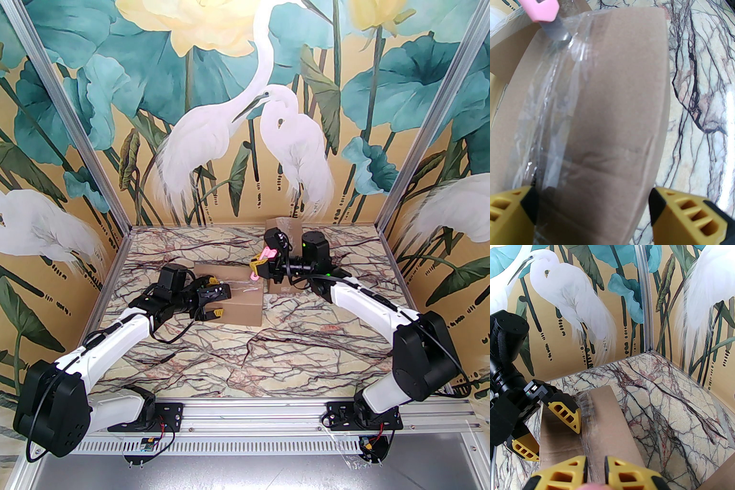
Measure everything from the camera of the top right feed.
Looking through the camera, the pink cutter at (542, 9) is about 7.5 cm away.
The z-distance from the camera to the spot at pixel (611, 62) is 8.7 cm.
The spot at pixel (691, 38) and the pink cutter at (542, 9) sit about 28.9 cm from each other.
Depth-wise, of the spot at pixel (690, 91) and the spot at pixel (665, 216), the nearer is the spot at pixel (665, 216).
